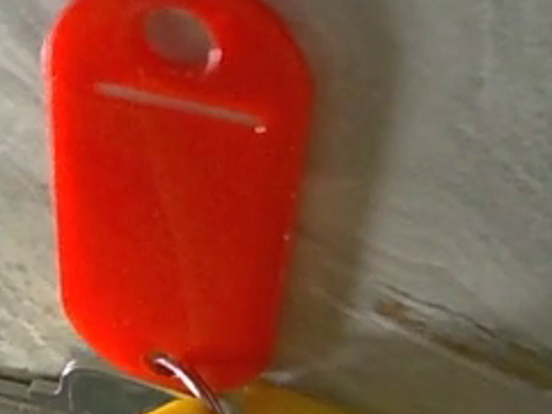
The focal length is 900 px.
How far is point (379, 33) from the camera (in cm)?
6.5
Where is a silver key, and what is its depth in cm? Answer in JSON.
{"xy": [79, 403], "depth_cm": 10.7}
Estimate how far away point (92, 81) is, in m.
0.073
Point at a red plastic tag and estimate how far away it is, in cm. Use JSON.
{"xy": [177, 76], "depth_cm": 7.0}
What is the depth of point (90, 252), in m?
0.083
